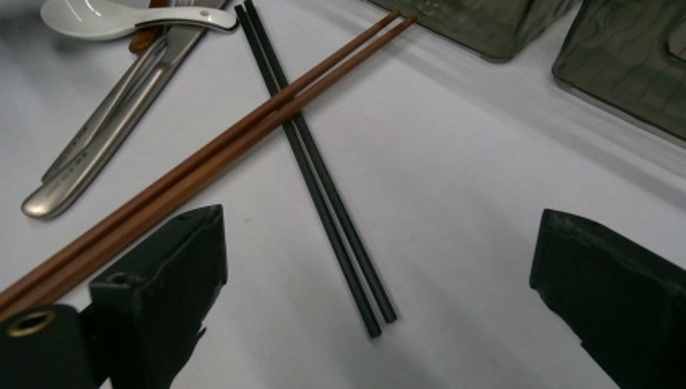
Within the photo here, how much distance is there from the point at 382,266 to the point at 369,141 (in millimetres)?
64

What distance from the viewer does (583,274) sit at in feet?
0.24

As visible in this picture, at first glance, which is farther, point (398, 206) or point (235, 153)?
point (235, 153)

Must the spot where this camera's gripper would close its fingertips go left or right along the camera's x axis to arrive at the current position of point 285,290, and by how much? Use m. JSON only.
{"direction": "left", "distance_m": 0.031}

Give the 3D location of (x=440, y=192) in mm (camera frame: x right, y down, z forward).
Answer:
(42, -1, 152)

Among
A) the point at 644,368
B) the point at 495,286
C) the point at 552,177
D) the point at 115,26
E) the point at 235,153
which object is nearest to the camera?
the point at 644,368

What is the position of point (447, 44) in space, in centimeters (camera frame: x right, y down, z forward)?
(6.0, -8.6, 20.3)

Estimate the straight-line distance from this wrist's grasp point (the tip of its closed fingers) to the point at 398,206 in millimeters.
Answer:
42

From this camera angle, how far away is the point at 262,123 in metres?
0.18

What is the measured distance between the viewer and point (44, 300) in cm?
14.6

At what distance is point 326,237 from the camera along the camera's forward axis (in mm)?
148

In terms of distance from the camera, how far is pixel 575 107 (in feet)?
0.55

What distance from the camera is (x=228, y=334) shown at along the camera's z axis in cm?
13.2

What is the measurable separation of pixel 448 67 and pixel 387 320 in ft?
0.46

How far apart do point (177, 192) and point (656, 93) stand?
0.21 m

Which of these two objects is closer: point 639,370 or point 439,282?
point 639,370

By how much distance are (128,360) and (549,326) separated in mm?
123

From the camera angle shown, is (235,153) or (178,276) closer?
(178,276)

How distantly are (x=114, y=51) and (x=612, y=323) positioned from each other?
1.005 feet

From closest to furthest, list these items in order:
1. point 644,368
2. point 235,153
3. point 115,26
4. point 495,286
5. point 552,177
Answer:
point 644,368, point 495,286, point 552,177, point 235,153, point 115,26

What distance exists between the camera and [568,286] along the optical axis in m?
0.08

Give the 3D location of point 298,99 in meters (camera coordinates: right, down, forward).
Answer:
(-0.023, -0.050, 0.185)

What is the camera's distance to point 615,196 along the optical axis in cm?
14.1

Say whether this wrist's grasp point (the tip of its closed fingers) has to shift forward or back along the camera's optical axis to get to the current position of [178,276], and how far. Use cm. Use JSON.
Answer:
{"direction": "back", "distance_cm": 4.6}

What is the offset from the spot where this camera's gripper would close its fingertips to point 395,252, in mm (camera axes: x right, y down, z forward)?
(12, 16, 28)

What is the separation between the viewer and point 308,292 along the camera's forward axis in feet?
0.45

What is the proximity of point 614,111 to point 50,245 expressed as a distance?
27.2 centimetres
